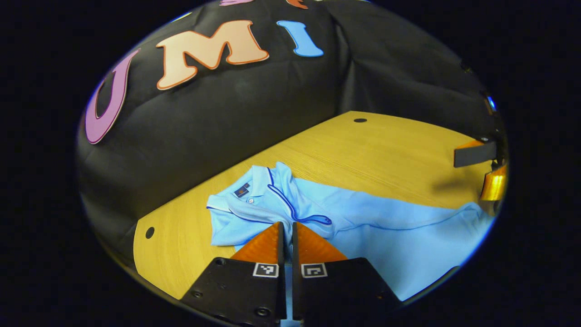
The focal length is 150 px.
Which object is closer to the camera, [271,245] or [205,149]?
[271,245]

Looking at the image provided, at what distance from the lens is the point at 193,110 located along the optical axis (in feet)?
0.94

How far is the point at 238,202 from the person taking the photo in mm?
220

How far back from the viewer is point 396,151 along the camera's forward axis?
0.29 m

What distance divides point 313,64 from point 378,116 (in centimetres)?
36.5

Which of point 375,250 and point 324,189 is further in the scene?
point 324,189

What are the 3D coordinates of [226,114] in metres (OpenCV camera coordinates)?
(-0.179, -0.167, 0.349)

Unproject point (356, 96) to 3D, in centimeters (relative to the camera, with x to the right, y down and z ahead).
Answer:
(33.8, -41.4, 60.3)

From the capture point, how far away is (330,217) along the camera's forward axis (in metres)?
0.18

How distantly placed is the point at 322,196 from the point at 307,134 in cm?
32.0

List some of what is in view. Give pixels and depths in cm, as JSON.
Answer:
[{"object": "wooden table", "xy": [386, 145], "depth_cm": 31.8}, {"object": "light blue polo shirt", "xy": [386, 222], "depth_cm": 14.2}]

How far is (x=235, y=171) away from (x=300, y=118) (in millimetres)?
308

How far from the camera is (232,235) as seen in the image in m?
0.18

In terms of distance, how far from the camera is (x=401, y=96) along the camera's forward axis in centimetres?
47.1

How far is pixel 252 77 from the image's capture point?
337 mm

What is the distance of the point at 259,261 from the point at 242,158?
1.327 ft

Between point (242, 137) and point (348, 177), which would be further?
point (242, 137)

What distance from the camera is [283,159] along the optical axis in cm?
38.1
